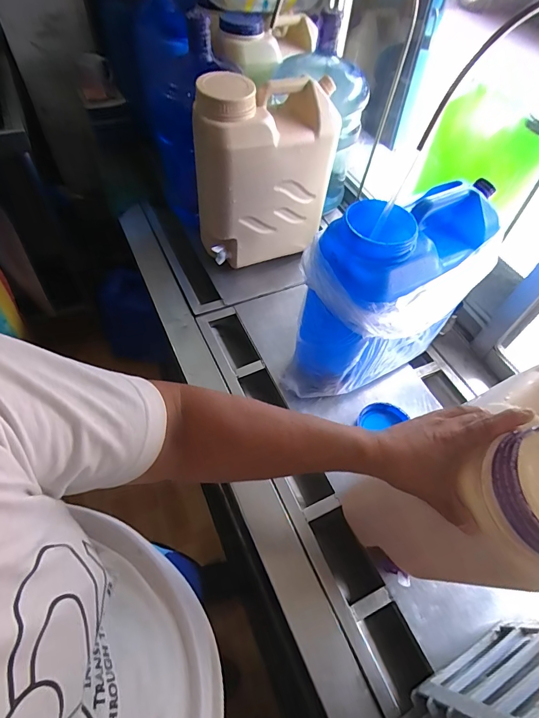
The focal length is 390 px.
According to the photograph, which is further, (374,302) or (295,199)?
(295,199)

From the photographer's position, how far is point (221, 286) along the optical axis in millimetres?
1103

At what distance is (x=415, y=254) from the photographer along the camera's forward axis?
60.5 cm

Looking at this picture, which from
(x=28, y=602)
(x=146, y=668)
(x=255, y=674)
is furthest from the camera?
(x=255, y=674)

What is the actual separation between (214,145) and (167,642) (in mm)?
886

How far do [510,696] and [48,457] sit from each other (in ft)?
1.983

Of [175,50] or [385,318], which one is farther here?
[175,50]

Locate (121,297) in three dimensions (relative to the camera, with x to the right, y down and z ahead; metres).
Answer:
(-0.556, -0.232, 1.450)

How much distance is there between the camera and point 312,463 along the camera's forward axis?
15.49 inches

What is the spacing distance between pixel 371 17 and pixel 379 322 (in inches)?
50.35

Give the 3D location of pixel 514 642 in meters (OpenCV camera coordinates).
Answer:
(0.374, 0.433, 0.590)

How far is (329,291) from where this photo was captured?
2.177 ft

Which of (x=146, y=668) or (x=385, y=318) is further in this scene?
(x=385, y=318)

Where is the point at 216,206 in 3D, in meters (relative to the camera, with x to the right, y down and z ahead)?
(-0.135, -0.387, 0.982)

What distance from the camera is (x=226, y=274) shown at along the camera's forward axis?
1.125 m

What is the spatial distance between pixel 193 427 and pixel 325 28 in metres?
1.179

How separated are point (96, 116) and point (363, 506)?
1.655 meters

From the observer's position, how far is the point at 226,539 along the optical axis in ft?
4.267

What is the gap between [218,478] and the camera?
1.248 ft

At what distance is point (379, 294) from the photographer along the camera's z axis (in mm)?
612

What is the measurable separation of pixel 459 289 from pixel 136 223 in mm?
940

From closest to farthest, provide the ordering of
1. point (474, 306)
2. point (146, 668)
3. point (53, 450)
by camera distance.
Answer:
point (53, 450) → point (146, 668) → point (474, 306)

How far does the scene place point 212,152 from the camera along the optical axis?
87.3cm
